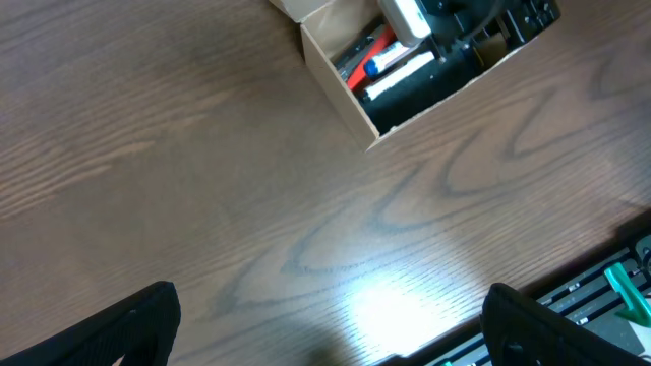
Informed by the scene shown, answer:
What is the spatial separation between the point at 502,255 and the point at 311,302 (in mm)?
243

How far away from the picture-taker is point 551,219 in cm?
41.1

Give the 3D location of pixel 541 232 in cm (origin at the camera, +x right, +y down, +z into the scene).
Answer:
(26.7, 6.1, 41.0)

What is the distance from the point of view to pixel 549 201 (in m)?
0.412

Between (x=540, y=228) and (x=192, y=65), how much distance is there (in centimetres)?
48.2

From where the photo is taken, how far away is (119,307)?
0.076 metres

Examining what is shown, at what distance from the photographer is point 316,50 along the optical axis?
31.2 cm

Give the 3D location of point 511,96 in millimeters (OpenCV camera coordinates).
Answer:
(233, -111, 419)

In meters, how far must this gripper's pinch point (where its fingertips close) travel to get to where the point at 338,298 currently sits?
0.326

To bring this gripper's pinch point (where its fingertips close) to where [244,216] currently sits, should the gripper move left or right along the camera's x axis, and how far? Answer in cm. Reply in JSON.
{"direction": "left", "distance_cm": 10.2}

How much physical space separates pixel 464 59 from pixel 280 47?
0.225 m

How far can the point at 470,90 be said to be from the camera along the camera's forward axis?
0.418m

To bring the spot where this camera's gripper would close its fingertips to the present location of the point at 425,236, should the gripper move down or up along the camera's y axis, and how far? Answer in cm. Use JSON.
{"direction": "down", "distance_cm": 3.2}

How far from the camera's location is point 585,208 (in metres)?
0.413

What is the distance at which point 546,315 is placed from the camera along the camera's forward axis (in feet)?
0.230

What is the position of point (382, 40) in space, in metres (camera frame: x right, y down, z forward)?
(0.065, -0.170, 0.392)

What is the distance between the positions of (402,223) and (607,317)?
26.6cm

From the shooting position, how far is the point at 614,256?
392 millimetres

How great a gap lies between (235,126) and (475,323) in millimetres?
384

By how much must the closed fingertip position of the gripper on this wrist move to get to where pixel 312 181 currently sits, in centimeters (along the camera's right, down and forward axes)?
(-1.8, -3.6, 31.4)

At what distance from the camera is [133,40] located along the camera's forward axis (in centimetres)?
41.5

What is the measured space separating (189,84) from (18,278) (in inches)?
12.32
